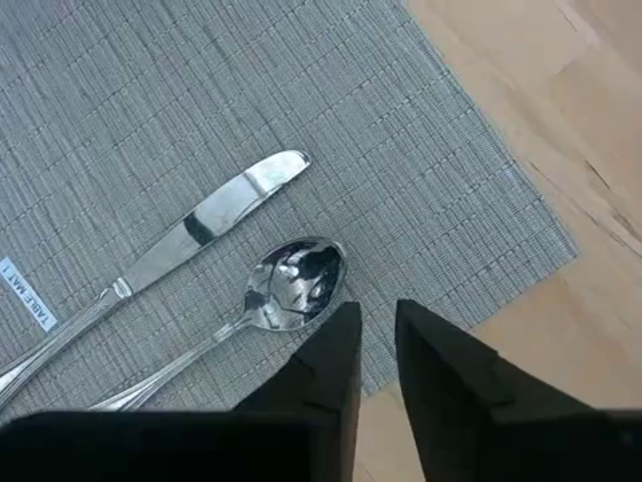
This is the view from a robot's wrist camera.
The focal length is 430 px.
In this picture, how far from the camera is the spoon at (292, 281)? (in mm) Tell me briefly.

Around 207 mm.

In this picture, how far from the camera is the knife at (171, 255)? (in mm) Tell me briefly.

Around 222 mm.

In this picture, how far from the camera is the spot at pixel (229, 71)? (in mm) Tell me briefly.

Around 226 mm.

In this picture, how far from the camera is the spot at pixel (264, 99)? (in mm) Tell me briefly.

Around 223 mm.

